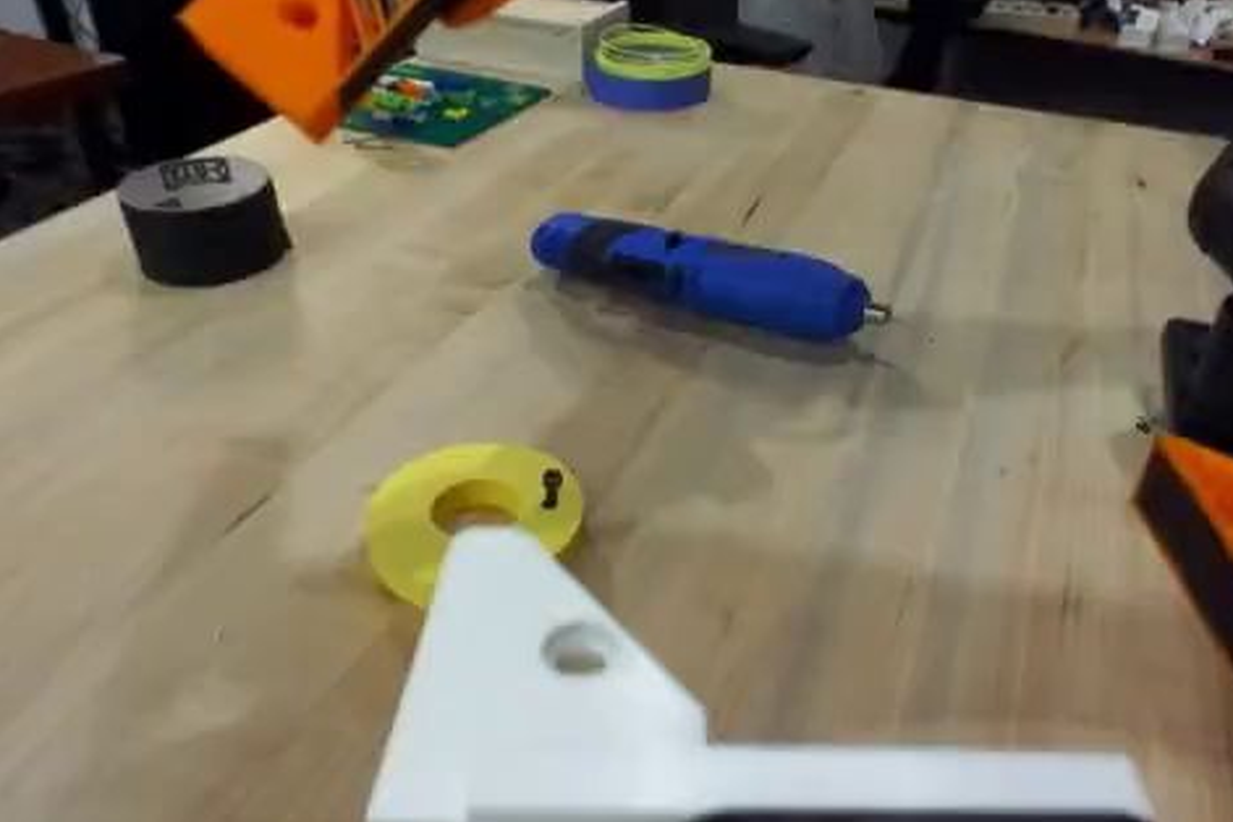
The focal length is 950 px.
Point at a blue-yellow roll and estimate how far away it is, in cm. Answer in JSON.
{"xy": [642, 56], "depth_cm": 87.2}
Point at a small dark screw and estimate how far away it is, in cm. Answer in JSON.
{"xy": [553, 488], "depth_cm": 39.8}
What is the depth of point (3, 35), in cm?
129.0
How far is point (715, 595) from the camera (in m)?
0.38
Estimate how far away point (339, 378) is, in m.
0.49
